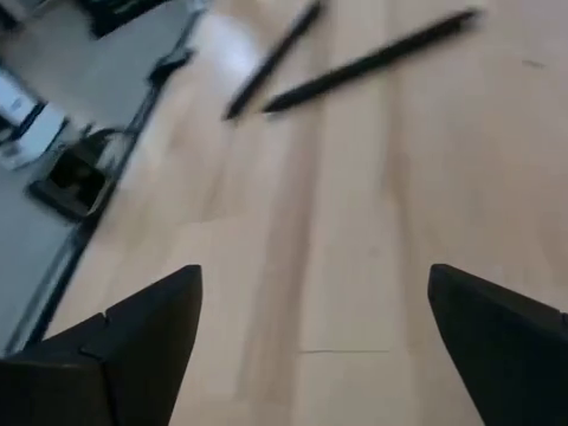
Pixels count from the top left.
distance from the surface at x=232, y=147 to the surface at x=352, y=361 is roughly 6.8 in
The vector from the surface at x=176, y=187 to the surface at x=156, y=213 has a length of 0.9 in.
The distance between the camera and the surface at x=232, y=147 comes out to 10.6 in.
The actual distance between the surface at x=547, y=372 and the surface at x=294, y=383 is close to 4.1 in.
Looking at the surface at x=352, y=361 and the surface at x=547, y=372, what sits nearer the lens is the surface at x=547, y=372.
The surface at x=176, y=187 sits 10.7 in from the camera.
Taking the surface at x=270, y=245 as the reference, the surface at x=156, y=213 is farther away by 2.6 in.
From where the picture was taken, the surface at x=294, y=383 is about 6.0 in away.
